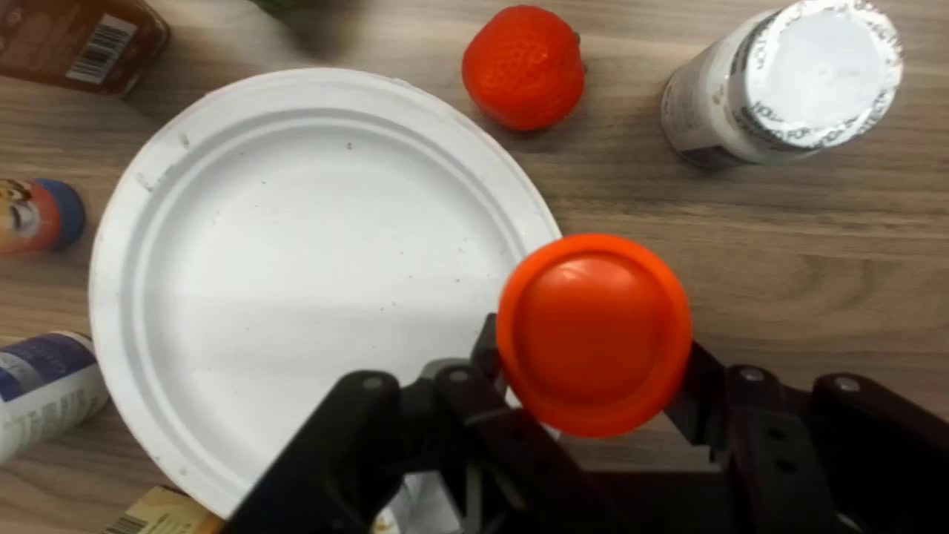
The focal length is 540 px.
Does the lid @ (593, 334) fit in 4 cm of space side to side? no
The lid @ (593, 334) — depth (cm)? approximately 14.7 cm
